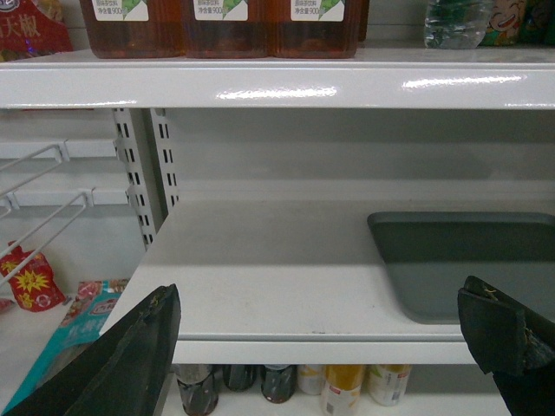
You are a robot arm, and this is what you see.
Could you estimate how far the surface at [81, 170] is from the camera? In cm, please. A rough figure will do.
64 centimeters
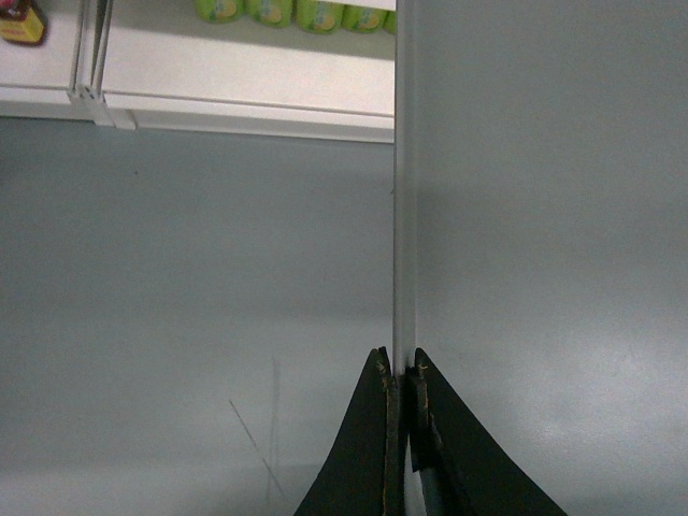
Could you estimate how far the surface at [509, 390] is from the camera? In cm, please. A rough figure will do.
11 centimeters
